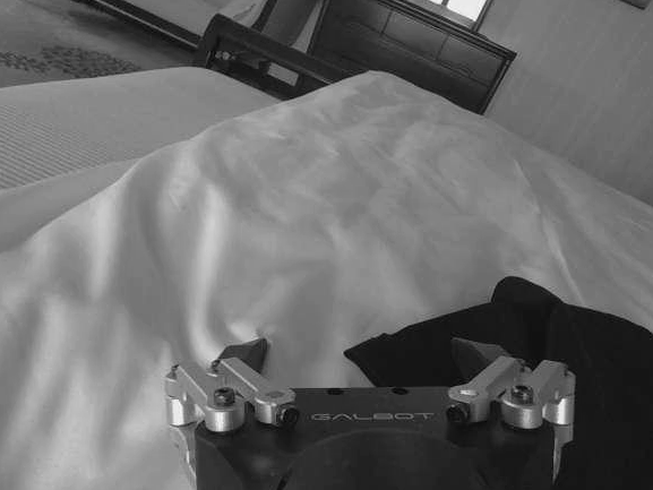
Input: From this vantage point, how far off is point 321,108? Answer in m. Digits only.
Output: 0.71
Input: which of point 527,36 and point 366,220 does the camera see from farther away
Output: point 527,36
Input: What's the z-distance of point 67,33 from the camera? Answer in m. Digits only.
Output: 2.57
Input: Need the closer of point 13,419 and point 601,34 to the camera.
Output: point 13,419
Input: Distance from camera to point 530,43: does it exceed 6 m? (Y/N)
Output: N.
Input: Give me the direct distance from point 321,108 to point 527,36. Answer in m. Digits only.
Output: 2.73
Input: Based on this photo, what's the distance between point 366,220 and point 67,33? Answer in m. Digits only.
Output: 2.93
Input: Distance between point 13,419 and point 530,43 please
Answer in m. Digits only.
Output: 3.34
